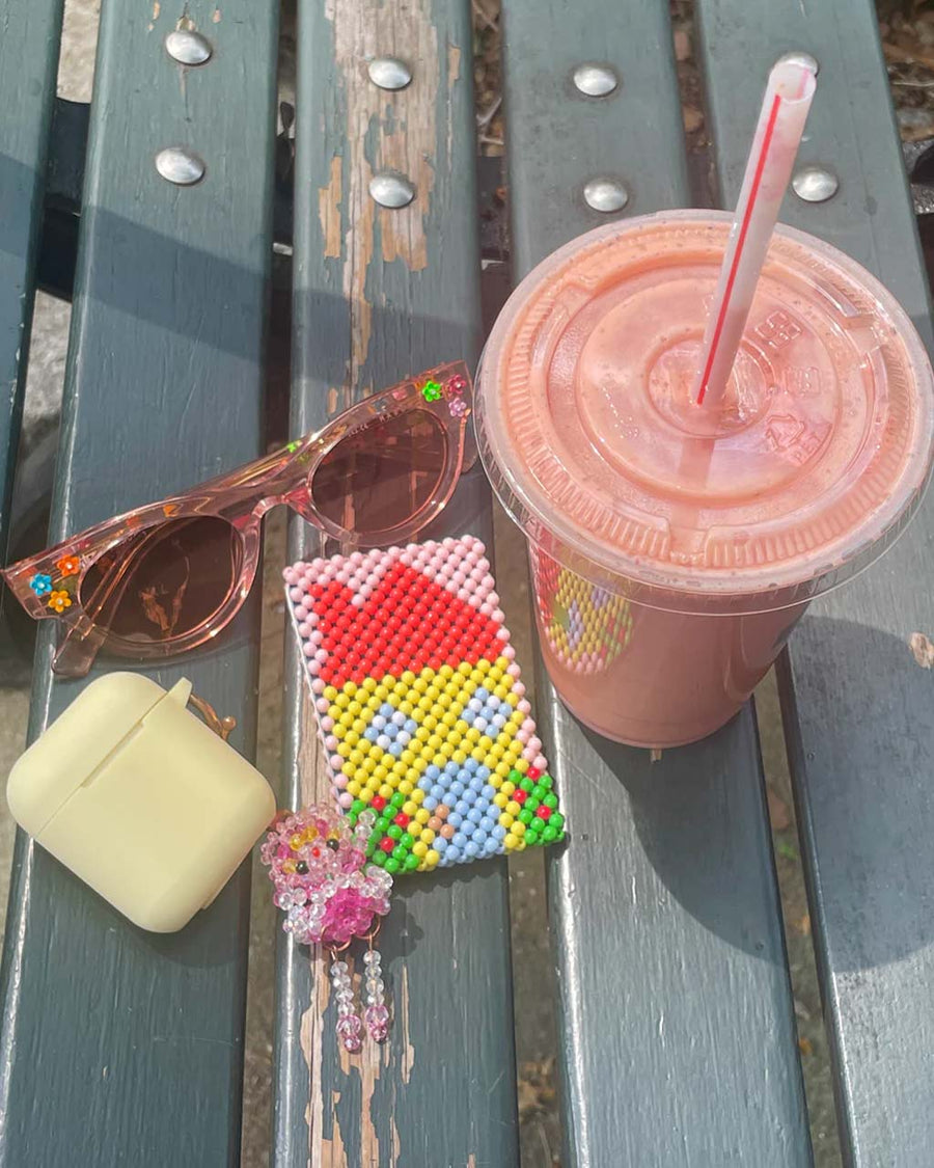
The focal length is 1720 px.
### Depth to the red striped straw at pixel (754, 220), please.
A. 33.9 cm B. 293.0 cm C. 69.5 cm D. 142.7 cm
A.

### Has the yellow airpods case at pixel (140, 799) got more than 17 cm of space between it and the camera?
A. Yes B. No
A.

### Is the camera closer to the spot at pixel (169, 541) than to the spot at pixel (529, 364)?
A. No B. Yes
A.

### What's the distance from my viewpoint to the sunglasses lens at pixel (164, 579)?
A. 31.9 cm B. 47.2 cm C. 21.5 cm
B.

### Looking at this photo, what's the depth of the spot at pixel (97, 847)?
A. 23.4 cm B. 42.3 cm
B.

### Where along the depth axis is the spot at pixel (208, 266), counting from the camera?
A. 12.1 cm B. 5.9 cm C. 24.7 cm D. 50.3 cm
D.

